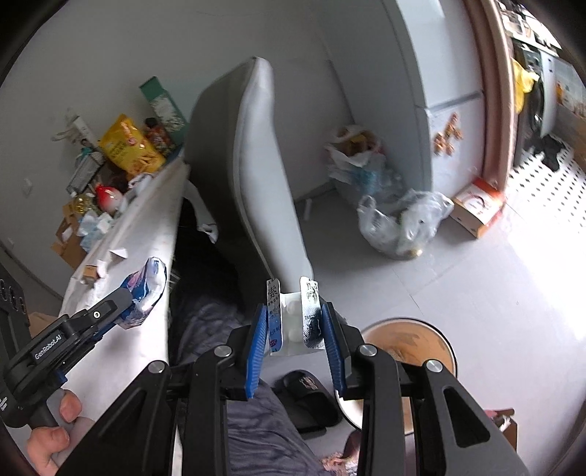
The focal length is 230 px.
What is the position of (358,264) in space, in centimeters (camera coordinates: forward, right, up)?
(97.1, 28.9, -6.2)

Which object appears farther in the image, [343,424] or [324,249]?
[324,249]

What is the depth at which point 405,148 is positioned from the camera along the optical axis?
75.9 centimetres

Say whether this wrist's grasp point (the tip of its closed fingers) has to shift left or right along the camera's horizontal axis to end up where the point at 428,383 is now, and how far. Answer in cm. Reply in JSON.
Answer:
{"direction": "right", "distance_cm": 4.2}

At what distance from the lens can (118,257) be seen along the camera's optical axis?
1.193 feet

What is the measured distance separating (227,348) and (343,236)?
1061mm

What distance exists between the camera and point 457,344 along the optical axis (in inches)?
23.60

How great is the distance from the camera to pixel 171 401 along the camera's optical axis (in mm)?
55

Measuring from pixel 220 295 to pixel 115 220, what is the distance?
18.57 inches

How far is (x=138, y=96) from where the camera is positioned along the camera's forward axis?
0.645 m

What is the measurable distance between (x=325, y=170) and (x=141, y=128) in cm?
97.5

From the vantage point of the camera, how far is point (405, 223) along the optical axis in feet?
2.532

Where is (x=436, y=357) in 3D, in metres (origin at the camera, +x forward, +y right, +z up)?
(0.372, 0.307, -0.230)

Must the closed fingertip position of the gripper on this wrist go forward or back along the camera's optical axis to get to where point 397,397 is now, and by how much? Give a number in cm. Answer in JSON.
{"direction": "back", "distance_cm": 8.0}

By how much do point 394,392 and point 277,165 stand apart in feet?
1.092

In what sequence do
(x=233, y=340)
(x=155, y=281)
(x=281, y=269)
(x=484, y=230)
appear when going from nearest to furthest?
(x=233, y=340) < (x=155, y=281) < (x=281, y=269) < (x=484, y=230)

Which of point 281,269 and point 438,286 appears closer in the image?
point 281,269

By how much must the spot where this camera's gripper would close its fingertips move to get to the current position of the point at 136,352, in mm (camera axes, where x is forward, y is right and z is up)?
(63, -180, -79)

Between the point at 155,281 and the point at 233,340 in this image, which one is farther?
the point at 155,281

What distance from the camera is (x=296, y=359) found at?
2.720ft

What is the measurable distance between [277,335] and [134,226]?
486 mm

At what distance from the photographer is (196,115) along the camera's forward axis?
1.580ft

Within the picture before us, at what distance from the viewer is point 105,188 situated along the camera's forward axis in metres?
0.605

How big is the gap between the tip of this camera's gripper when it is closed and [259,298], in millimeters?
420

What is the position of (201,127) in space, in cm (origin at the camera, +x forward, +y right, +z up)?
(48.2, -23.6, 31.8)

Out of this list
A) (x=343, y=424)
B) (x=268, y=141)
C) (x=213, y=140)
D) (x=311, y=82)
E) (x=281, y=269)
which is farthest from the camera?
(x=311, y=82)

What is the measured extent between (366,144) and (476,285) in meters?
0.787
